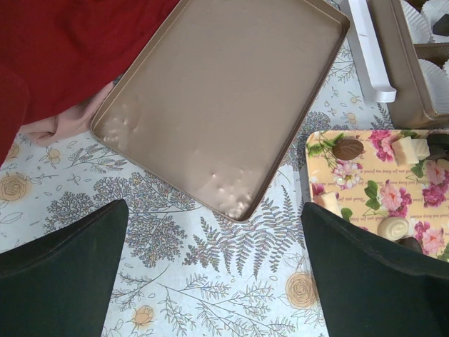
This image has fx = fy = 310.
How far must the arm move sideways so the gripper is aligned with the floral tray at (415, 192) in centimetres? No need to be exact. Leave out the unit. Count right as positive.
25
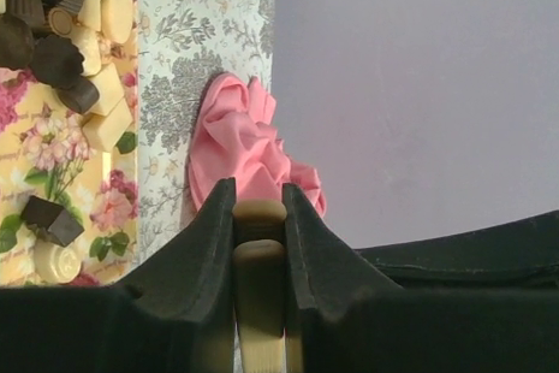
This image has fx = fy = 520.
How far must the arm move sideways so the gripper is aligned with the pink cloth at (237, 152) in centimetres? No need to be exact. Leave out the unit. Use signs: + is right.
-3
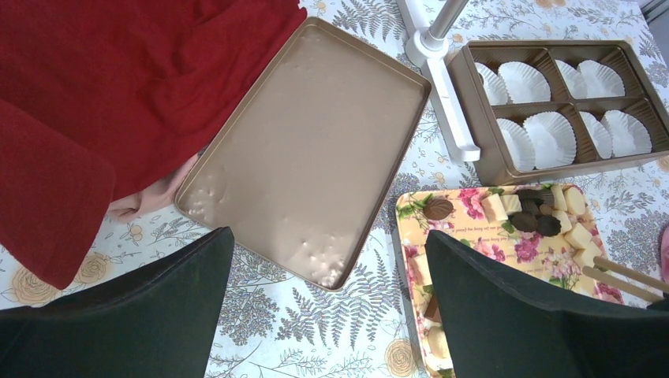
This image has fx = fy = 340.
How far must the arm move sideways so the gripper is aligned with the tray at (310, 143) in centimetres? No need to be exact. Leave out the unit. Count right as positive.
-3
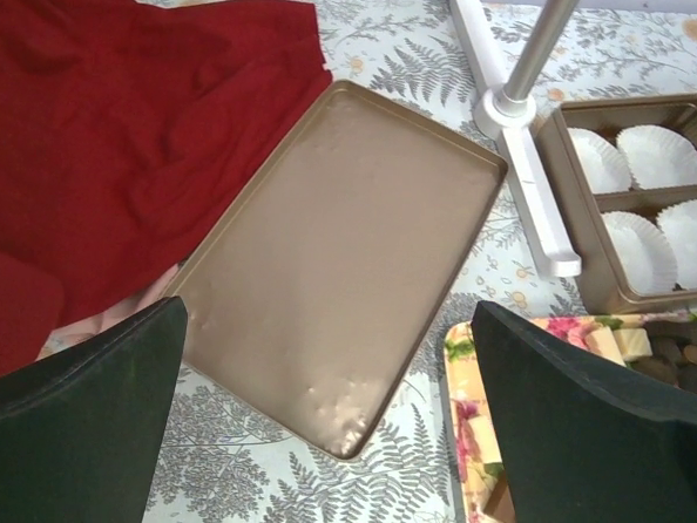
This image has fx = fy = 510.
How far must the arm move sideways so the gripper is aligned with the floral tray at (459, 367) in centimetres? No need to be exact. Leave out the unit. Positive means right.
10
